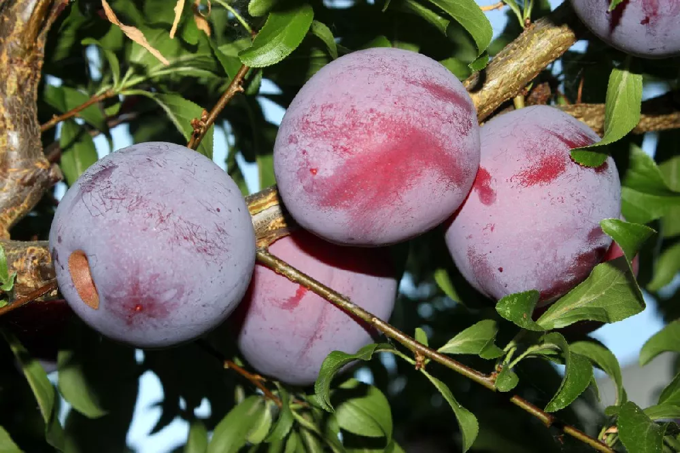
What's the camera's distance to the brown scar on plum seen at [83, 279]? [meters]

Roughly 0.286 m

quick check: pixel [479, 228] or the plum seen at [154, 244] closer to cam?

The plum seen at [154, 244]

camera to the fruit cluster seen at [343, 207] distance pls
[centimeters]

Roughly 29.4 cm

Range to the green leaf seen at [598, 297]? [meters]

Roughly 0.305 m

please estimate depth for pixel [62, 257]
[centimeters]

Roughly 28.1 cm

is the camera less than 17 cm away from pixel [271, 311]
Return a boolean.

False

